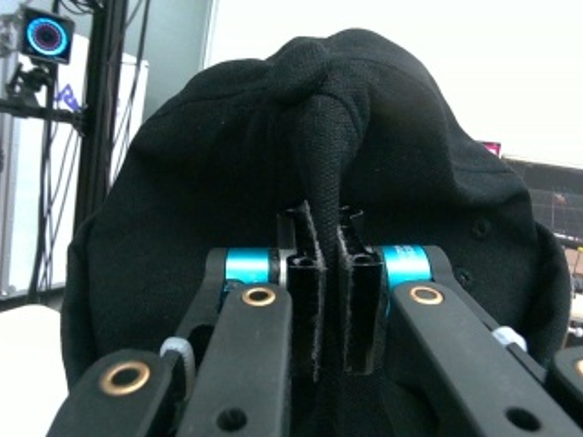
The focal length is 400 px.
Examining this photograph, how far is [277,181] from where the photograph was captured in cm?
10.9

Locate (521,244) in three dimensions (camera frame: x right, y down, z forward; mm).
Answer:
(75, 9, 132)

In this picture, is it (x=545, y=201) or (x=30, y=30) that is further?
(x=545, y=201)

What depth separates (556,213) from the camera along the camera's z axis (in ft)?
5.201

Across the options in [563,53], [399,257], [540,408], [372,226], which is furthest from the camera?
[563,53]

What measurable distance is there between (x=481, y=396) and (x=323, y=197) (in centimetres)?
5.0

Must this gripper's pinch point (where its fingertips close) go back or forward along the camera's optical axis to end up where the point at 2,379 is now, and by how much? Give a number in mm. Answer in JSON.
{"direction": "forward", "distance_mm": 365}

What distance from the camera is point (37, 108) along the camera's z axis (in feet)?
3.821

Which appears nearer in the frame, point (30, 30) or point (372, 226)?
point (372, 226)

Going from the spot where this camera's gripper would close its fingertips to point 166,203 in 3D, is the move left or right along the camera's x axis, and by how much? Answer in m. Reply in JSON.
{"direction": "left", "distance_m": 0.042}

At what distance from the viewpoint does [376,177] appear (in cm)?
10.6

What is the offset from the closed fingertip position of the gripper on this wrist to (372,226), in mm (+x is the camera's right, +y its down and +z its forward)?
(19, -4, 2)

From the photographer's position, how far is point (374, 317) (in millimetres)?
86

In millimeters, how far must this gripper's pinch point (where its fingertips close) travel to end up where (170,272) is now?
41

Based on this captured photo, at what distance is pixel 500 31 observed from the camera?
6.630 ft

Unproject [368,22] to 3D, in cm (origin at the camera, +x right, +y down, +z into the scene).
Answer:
(43.4, -110.4, 224.0)

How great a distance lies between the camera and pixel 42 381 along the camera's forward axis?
0.488m

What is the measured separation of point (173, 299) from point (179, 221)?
2.4cm

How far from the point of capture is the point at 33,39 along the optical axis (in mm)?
1021

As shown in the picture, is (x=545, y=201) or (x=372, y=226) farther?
(x=545, y=201)

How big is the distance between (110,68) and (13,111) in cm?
31.7

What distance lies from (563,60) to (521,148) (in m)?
0.444

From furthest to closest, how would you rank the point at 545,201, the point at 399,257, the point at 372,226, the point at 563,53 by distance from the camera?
the point at 563,53 → the point at 545,201 → the point at 372,226 → the point at 399,257

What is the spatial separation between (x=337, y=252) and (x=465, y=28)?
7.832 feet

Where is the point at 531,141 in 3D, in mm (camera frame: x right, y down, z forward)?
(1174, -380, 1983)

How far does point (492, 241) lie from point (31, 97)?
1368 mm

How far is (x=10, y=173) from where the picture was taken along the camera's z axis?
1692 mm
